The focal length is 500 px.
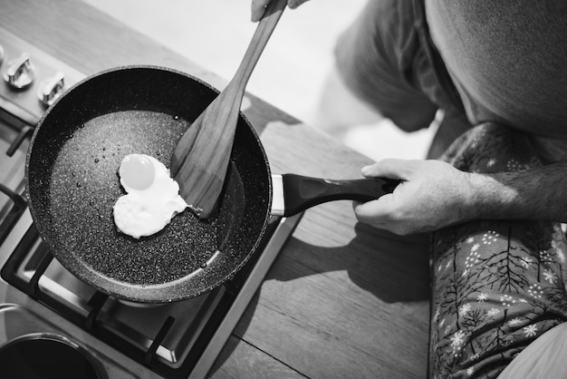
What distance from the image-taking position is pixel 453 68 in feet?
3.10

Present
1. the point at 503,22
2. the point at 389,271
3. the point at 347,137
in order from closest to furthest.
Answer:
the point at 503,22 < the point at 389,271 < the point at 347,137

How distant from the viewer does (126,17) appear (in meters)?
1.92

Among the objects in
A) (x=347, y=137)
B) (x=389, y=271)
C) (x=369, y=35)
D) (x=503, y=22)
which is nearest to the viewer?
(x=503, y=22)

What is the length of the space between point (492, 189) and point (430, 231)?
0.45ft

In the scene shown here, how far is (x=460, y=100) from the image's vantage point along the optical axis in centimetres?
105

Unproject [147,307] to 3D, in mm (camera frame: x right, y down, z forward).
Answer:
(-238, 206, 865)

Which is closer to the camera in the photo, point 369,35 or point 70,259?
point 70,259

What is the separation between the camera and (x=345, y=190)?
837 mm

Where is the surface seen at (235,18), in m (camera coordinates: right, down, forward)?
(-0.19, -0.68, 1.96)

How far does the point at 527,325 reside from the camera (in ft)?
2.47

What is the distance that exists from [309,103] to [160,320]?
125 centimetres

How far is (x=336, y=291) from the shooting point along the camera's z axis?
2.99 ft

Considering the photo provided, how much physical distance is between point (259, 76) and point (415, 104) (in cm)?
78

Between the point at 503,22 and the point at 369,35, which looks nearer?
the point at 503,22

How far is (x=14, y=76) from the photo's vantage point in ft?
2.91

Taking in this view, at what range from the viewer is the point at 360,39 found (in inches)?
47.3

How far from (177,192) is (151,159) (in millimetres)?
74

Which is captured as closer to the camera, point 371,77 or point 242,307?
point 242,307

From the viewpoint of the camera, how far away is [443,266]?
87cm

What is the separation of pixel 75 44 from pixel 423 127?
0.91m

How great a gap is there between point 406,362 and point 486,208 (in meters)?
0.30

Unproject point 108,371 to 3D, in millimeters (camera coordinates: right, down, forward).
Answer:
(-292, 303, 827)
